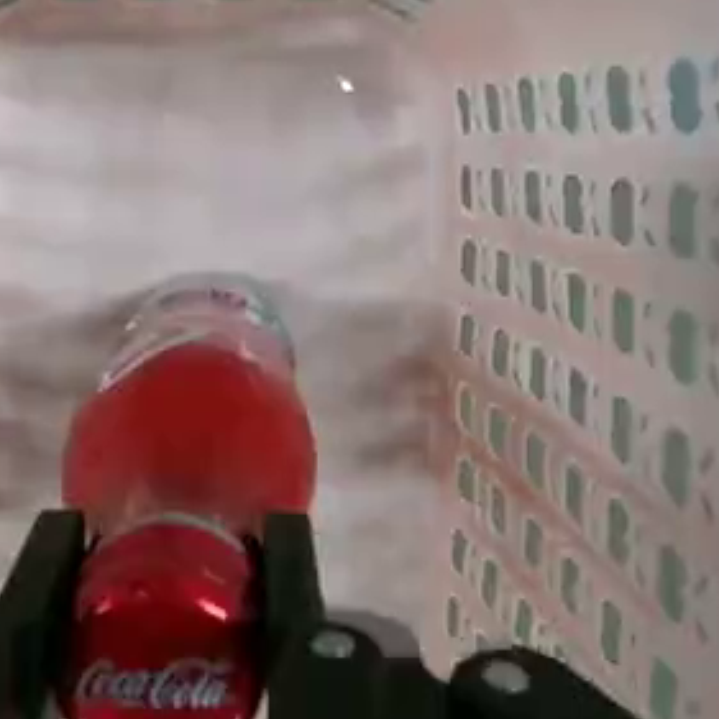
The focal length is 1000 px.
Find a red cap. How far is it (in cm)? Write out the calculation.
Position in the image: (159, 689)
Edge pixels: (72, 642), (254, 642)
Size in the image = 254 − 72 = 182 px
Physical size ≈ 2.2 cm
Distance = focal length × physical size / size in the image = 1000 × 2.2 / 182 = 12.1 cm
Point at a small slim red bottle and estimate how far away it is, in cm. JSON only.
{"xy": [188, 446], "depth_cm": 16.7}
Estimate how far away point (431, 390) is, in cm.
31.5
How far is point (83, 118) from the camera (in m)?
0.302
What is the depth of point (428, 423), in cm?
31.6
